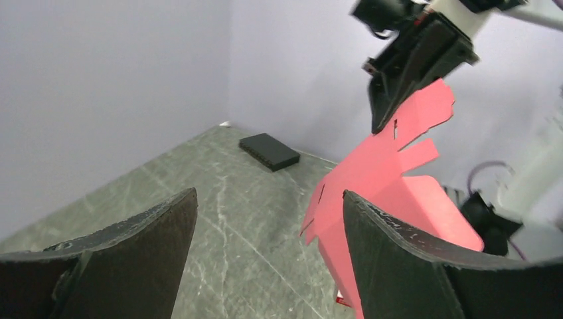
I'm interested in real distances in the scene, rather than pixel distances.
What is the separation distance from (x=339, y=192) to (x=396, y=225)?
20.8cm

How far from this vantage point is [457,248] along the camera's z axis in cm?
7.6

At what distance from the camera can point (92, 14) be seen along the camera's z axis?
0.502 metres

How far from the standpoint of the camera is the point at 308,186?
729 millimetres

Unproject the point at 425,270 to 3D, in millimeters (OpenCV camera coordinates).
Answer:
(32, 25, 64)

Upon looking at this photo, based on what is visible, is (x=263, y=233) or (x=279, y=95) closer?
(x=263, y=233)

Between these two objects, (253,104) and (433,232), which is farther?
(253,104)

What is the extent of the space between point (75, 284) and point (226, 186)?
24.96 inches

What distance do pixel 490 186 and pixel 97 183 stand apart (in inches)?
30.42

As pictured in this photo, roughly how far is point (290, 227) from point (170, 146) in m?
0.424

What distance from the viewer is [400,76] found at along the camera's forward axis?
317mm

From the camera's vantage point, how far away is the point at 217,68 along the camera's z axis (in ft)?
2.866

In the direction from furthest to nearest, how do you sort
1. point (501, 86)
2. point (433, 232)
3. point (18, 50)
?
1. point (501, 86)
2. point (18, 50)
3. point (433, 232)

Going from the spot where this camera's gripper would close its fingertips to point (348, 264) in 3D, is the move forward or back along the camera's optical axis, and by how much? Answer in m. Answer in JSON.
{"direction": "forward", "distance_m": 0.126}

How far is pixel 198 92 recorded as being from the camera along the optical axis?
2.729ft

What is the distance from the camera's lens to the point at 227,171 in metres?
0.739

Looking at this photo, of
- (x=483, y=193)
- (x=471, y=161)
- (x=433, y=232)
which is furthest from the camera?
(x=471, y=161)

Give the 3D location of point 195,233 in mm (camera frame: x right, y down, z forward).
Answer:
(-163, 138, 548)

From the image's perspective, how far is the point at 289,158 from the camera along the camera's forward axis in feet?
2.593

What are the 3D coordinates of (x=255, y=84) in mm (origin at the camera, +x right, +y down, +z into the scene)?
(-79, -247, 918)

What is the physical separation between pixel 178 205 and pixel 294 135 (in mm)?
827

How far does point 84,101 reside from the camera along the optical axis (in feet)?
1.768

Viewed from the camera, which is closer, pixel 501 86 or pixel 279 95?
pixel 501 86

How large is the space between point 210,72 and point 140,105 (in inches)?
10.36

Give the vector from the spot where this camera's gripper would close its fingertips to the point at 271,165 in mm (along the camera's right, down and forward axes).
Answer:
(-19, -7, 613)

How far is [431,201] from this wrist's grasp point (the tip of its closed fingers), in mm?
140

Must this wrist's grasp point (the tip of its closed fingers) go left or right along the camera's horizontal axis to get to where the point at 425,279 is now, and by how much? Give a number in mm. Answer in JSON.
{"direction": "right", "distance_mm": 39}
